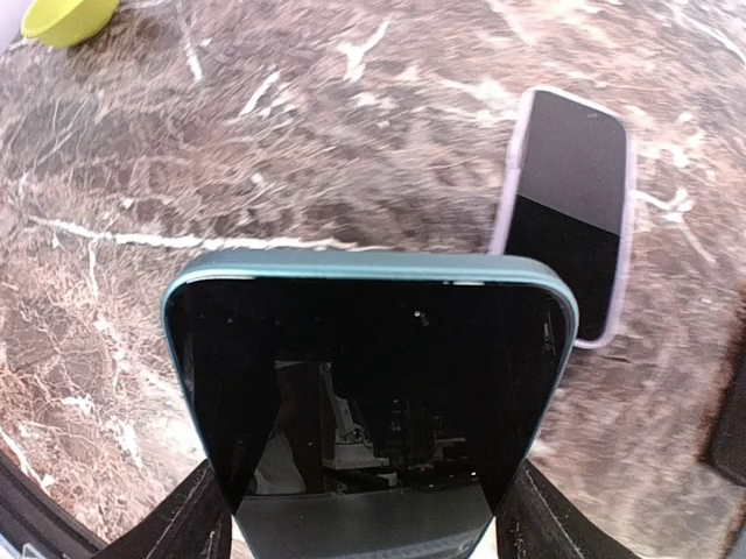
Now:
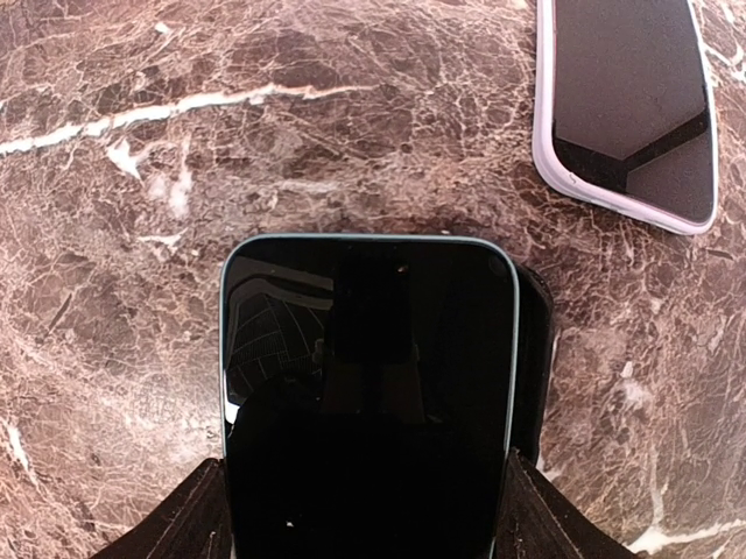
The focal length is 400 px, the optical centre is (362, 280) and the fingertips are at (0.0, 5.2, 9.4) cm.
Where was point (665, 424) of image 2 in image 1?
[563, 470]
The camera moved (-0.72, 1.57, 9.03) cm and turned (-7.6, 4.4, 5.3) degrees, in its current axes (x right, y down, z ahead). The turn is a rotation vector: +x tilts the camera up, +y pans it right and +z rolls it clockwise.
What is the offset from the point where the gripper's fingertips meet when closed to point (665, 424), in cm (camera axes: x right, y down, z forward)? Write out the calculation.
Same point in image 1: (563, 470)
Lens distortion: too large to triangulate
Depth ≈ 10.8 cm
Right of the camera ≈ 10.9 cm
Down from the camera ≈ 5.1 cm
From the fingertips = (right, down, depth) - fingertips = (10.9, 5.1, 10.8) - (0.0, 5.2, 9.4) = (10.9, -0.1, 1.4) cm
Between the fingers? no
